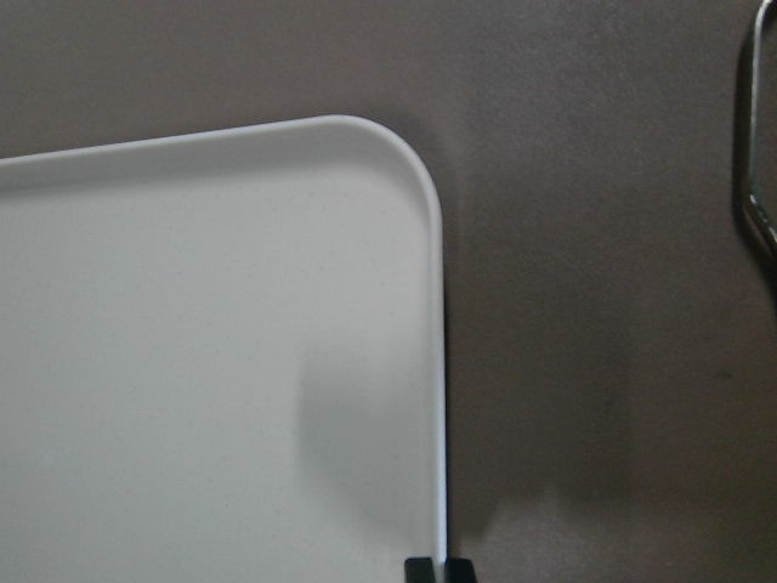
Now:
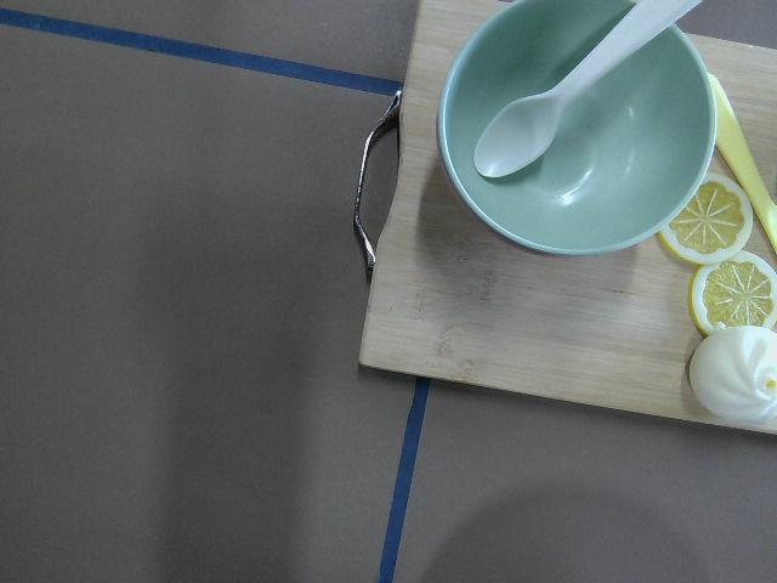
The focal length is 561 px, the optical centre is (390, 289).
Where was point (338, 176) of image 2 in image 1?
[684, 118]
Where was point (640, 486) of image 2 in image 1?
out of view
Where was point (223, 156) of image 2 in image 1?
[439, 118]
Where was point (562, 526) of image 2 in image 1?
out of view
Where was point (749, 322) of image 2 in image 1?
out of view
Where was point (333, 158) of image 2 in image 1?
[668, 83]
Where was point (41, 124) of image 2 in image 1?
[139, 120]
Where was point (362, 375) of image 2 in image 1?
out of view
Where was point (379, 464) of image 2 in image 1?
out of view
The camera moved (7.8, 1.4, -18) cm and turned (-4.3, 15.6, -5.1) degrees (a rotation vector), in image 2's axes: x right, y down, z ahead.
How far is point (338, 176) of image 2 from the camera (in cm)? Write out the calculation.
In image 1: (684, 118)
Lens distortion: small
Corrected for the turn = (684, 118) rotated by (4.3, -15.6, 5.1) degrees = (528, 109)
Parallax in x = 528 − 338 = 190 px
Pixels from centre = 528 − 390 = 138 px
Depth = (focal length × move right − pixels from centre × move ahead) / parallax = (561 × 7.8 − 138 × (-18)) / 190 = (4375.8 − (-2484)) / 190 = 6859.8 / 190 = 36.1 cm
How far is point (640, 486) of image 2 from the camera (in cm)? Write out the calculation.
In image 1: out of view, so can't triangulate
Depth ≈ 36.4 cm
